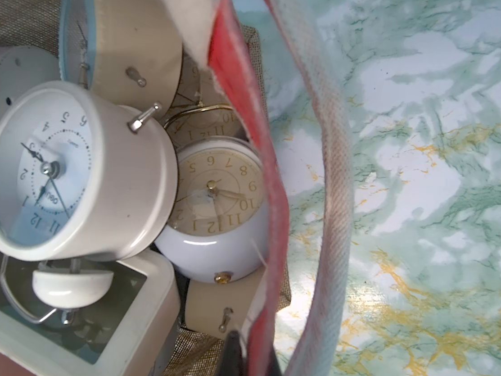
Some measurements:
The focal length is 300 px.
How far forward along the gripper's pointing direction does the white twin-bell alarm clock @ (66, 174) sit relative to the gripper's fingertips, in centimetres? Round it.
approx. 7 cm
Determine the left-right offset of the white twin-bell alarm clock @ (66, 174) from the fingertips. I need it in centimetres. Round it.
left 8 cm
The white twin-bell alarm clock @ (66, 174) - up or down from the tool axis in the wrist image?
up
